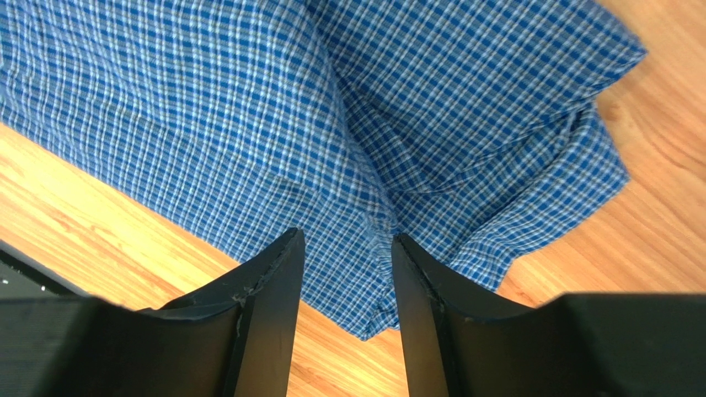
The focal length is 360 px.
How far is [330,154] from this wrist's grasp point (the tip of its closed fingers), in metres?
0.055

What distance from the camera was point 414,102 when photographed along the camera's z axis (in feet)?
0.611

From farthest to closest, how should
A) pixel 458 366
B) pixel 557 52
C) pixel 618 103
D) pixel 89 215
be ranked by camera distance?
1. pixel 89 215
2. pixel 618 103
3. pixel 557 52
4. pixel 458 366

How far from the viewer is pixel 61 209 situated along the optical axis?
0.279m

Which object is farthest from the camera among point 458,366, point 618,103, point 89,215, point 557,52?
point 89,215

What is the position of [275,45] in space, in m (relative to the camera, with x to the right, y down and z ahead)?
(-0.035, -0.073, 0.171)

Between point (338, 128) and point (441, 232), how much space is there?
0.092 meters

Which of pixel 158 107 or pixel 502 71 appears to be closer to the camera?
pixel 502 71

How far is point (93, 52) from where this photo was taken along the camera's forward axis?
20.2 cm

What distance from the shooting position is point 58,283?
0.320 metres

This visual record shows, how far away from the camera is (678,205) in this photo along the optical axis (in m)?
0.205

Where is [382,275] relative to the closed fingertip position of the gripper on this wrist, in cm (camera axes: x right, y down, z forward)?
(2.4, 3.7, 9.8)

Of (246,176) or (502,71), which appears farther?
(246,176)

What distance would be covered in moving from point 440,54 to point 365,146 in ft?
0.202

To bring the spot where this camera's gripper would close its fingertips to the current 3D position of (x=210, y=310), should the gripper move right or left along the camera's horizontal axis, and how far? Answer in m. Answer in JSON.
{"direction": "left", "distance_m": 0.025}

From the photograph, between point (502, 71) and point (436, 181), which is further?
point (436, 181)

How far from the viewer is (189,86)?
19.7 centimetres

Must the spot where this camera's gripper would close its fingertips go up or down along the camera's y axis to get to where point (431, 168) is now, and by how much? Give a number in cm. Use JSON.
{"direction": "up", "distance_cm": 3.3}

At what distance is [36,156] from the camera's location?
0.260 meters

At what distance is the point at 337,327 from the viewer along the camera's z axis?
288mm

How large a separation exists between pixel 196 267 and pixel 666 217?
0.322 m

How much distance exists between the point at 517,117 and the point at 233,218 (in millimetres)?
183

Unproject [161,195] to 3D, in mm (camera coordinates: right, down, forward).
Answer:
(-127, -1, 240)

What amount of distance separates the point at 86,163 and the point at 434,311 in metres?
0.261

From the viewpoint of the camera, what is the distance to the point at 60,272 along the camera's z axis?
31.0cm

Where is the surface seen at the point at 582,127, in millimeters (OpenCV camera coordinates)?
(112, -33, 169)
